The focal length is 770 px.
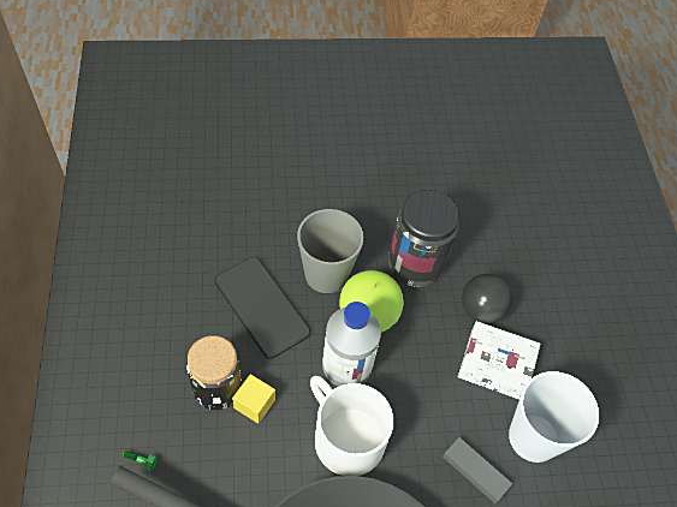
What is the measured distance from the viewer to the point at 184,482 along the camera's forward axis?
0.90 meters

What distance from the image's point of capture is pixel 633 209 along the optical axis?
1.16 metres

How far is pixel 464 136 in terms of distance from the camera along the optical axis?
4.002 ft

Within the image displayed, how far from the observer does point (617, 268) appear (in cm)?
110.6

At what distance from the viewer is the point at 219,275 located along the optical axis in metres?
1.05

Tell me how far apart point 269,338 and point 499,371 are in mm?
299

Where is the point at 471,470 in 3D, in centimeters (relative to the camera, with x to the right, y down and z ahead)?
(16.0, 26.1, 92.0)

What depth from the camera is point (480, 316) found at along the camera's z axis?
3.299 feet

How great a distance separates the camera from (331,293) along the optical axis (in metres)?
1.05

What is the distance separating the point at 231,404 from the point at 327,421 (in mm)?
122

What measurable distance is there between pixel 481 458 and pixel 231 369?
32.2 centimetres

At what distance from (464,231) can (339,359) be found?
0.32 metres

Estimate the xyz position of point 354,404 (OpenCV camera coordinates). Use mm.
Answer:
(19, 187, 948)

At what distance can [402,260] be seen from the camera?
102.2 cm

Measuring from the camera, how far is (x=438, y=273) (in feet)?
3.43

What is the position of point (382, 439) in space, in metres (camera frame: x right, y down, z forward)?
(0.055, 0.229, 0.943)
